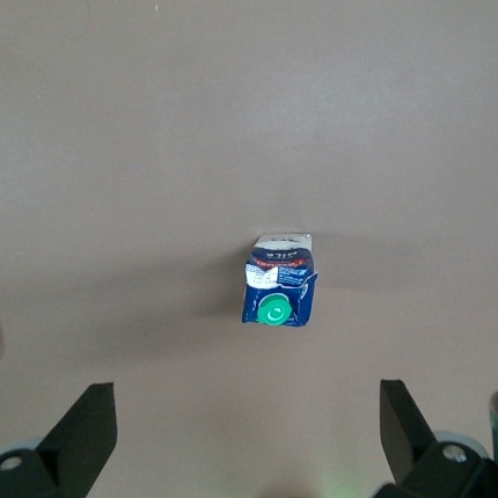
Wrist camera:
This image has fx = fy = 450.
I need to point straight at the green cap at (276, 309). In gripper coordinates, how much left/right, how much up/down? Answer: 1.2 centimetres to the right / 6.1 centimetres down.
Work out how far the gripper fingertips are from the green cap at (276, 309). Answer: 29.7 centimetres.
